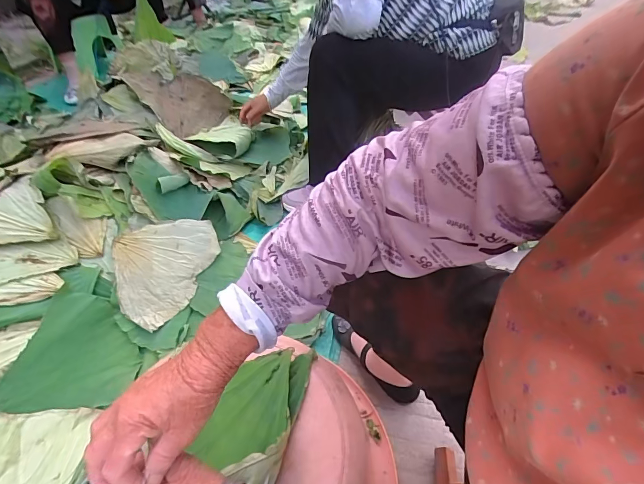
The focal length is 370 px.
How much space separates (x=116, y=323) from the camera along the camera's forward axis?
0.800 metres

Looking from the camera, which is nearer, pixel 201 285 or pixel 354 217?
pixel 354 217

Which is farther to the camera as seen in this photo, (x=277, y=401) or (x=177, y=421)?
(x=277, y=401)

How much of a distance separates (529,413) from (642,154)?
15.5 cm

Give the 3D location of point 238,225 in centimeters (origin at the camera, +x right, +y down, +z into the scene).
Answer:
(-23.8, -4.5, 104.1)

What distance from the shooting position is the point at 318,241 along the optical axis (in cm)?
31.1

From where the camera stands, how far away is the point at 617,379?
0.199 meters

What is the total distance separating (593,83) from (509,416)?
205mm

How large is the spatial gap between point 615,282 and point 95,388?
79.8cm

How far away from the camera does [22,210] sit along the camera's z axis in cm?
87.4

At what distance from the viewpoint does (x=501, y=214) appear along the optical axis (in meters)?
0.254

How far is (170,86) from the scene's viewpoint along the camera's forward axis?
1.296 m

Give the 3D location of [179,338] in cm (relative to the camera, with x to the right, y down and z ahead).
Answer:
(-29.5, 19.9, 75.7)

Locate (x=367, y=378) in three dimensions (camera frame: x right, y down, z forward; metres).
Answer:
(0.089, 0.268, 0.721)

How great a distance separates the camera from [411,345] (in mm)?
376

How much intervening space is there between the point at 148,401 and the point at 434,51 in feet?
3.071

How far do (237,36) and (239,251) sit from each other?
1.780 metres

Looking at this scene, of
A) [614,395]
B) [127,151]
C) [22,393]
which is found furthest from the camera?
[127,151]

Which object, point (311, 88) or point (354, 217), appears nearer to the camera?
point (354, 217)

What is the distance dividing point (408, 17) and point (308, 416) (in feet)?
2.917

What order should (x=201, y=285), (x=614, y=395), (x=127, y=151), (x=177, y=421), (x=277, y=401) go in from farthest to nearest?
(x=127, y=151) > (x=201, y=285) > (x=277, y=401) > (x=177, y=421) > (x=614, y=395)

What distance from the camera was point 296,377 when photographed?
53.3cm

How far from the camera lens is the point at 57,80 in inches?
77.91
